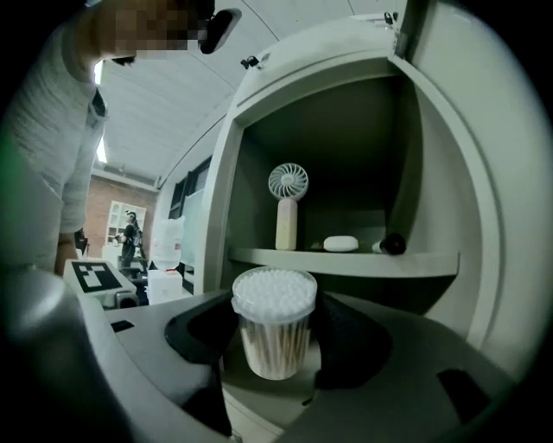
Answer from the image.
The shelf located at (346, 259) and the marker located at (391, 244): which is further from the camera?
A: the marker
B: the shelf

B

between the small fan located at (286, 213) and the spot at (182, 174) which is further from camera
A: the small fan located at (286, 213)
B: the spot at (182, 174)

B

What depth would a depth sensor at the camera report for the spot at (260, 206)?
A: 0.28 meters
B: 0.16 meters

A

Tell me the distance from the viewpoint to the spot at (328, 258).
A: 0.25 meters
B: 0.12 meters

B

